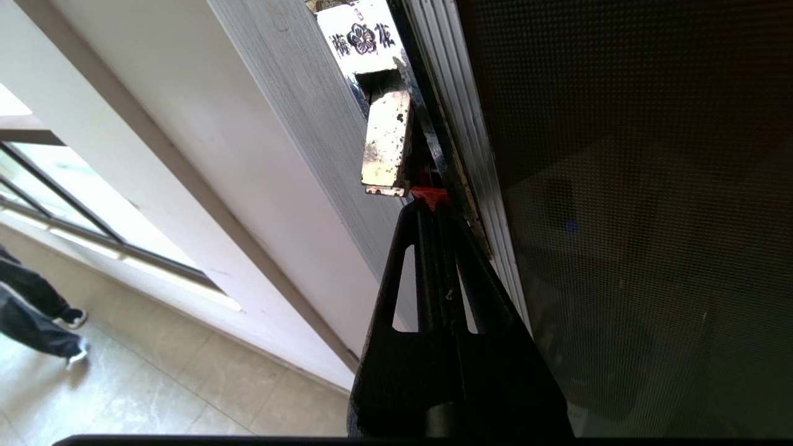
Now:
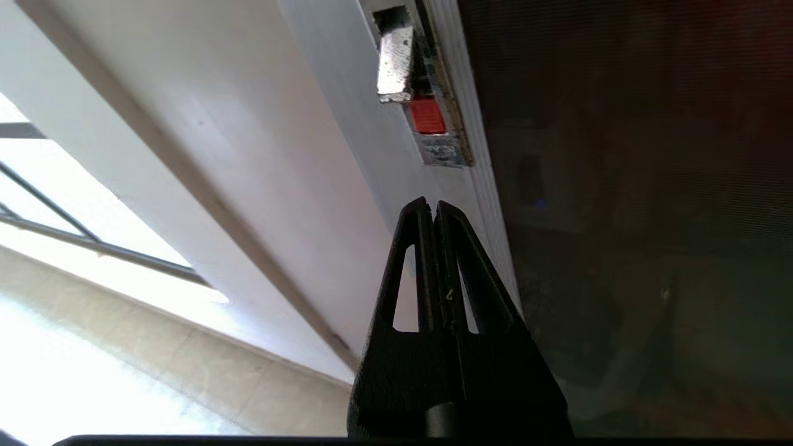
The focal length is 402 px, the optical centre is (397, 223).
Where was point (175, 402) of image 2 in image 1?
[190, 405]
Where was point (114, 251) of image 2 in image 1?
[137, 253]
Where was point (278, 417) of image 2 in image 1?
[291, 426]
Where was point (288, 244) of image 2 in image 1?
[300, 261]
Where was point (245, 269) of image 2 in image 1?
[258, 282]
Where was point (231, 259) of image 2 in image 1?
[244, 271]
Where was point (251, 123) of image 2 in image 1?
[260, 142]
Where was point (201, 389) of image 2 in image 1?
[216, 393]
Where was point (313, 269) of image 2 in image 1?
[326, 287]
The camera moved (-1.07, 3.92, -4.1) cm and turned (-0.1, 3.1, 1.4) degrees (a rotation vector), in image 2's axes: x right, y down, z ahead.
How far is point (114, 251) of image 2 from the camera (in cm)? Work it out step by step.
Match in image 1: (137, 253)
Lens distortion: small
Without the rotation = (137, 253) rotated by (0.1, -3.1, -1.4) degrees = (106, 260)
Shift in y = 260 − 251 = 9 px, too small to triangulate
Depth ≈ 204.9 cm
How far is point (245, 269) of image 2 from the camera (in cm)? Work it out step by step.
Match in image 1: (258, 282)
Lens distortion: small
Without the rotation = (258, 282) rotated by (0.1, -3.1, -1.4) degrees = (235, 286)
Shift in y = 286 − 269 = 17 px
Pixels from centre = 286 − 223 = 63 px
Depth = (focal length × move down − pixels from centre × move ahead) / shift = (402 × 3.92 − 63 × (-4.1)) / 17 = (1575.84 − (-258.3)) / 17 = 1834.14 / 17 = 107.9 cm
